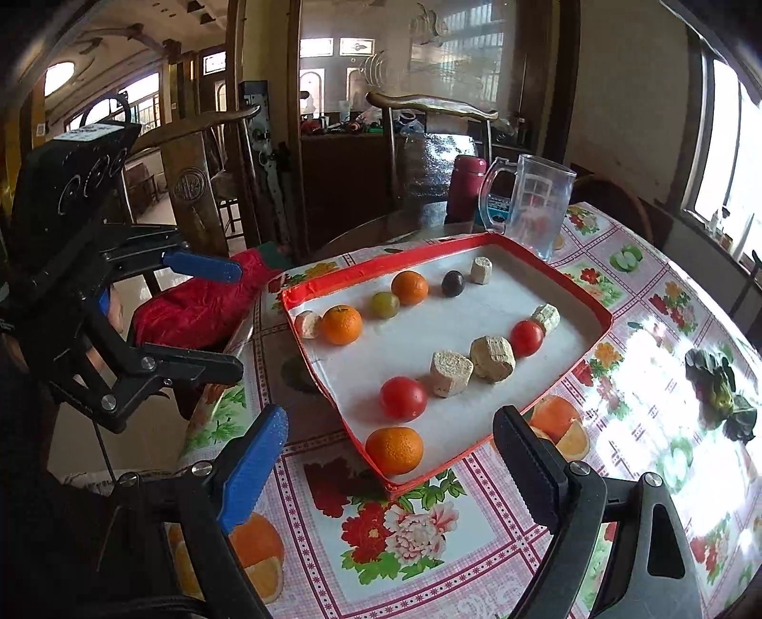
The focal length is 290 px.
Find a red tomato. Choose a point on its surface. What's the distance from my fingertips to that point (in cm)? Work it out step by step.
Where the fingertips would meet: pixel (390, 408), depth ≈ 12.9 cm
Red tomato: pixel (403, 396), depth ≈ 18.7 cm
Forward = object depth - fingertip depth = 18.7 - 12.9 = 5.8 cm
Right of the fingertips ≈ 0.9 cm
Down from the fingertips ≈ 0.8 cm
Total distance = √(forward² + right² + down²) = √(5.8² + 0.9² + 0.8²) = 5.9 cm
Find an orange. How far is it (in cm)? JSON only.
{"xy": [395, 450], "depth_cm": 15.5}
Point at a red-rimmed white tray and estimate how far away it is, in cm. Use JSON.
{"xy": [350, 374], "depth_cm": 23.0}
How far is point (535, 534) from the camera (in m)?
0.137
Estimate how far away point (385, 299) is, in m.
0.268
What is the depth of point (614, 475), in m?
0.160
